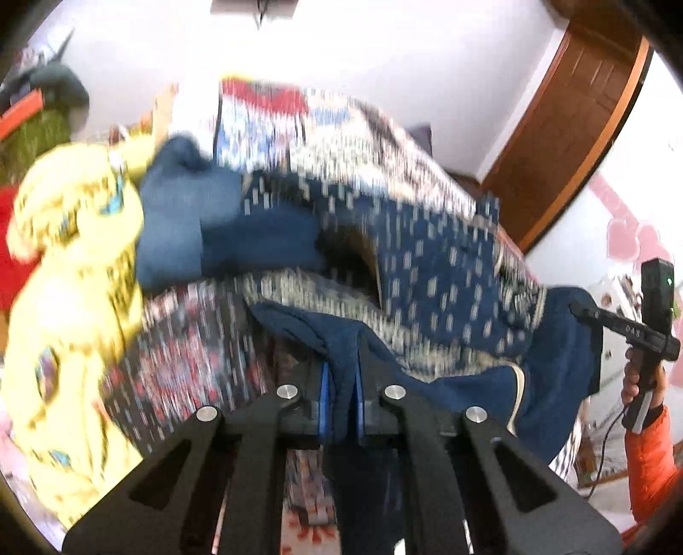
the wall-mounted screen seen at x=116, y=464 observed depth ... not found
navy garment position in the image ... x=431, y=265
